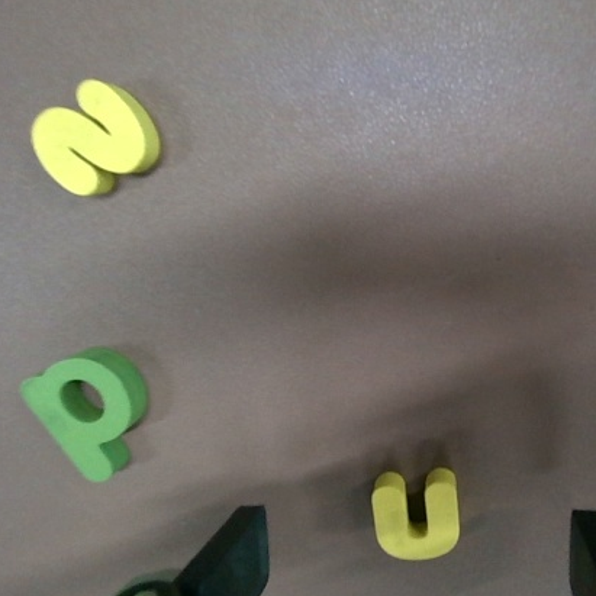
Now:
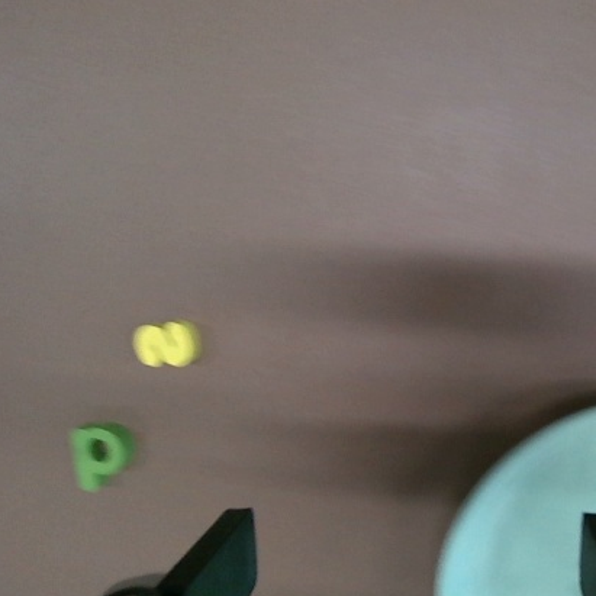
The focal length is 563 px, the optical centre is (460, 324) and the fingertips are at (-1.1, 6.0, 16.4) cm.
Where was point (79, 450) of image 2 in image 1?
[53, 411]
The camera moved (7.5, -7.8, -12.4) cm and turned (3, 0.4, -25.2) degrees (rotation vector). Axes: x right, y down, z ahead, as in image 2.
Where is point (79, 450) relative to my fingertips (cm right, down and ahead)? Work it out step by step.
Match in image 1: (53, 411)
Lens distortion: small
Corrected for the turn = (53, 411) rotated by (-3, -0.4, 25.2) degrees = (42, 257)
Parallax in y = 257 - 450 = -193 px
Pixels from centre = 257 - 324 = -67 px
Depth = (focal length × move down - pixels from centre × move ahead) / parallax = (563 × (-7.8) - (-67) × (-12.4)) / (-193) = (-4391.4 - 830.8) / (-193) = -5222.2 / (-193) = 27.1 cm
Right of the camera ≈ -18.6 cm
Down from the camera ≈ 6.1 cm
From the fingertips = (right, down, depth) - fingertips = (-18.6, 6.1, 27.1) - (-1.1, 6.0, 16.4) = (-17.5, 0.1, 10.7) cm
Would the fingertips close on that exact spot? no
